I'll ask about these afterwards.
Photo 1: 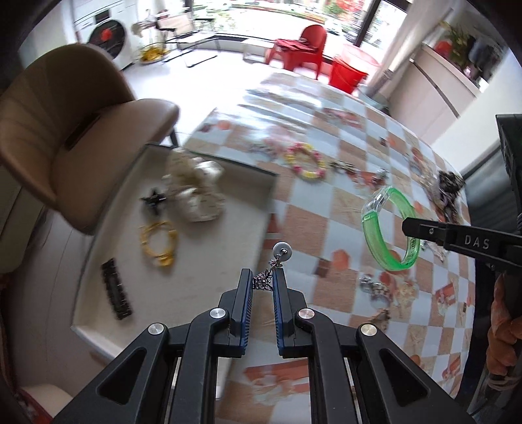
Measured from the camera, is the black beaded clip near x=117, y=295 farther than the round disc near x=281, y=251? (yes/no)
yes

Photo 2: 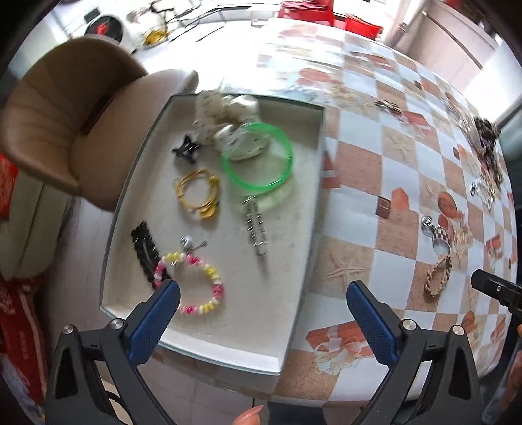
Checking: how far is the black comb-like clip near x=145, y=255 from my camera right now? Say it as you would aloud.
eight inches

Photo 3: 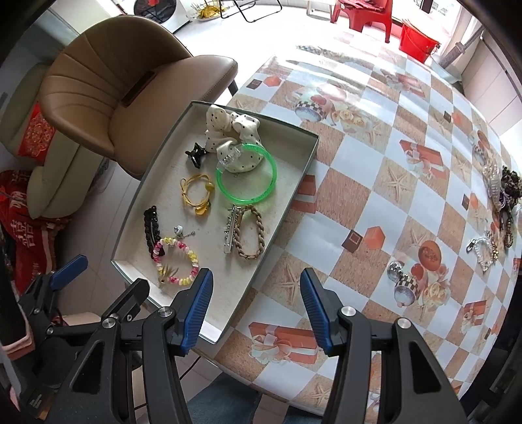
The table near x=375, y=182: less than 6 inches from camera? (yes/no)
no

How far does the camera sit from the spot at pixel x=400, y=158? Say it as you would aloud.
nine inches

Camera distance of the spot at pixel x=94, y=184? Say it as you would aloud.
forty-two inches

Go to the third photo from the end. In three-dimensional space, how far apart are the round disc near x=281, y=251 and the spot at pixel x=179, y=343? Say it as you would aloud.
three inches

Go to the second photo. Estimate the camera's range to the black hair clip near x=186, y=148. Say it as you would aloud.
eight inches

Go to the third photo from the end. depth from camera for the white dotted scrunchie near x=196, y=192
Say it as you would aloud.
ten inches

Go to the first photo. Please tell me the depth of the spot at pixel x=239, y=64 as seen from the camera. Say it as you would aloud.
fifty-seven inches

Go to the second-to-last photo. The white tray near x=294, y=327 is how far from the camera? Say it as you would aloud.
six inches

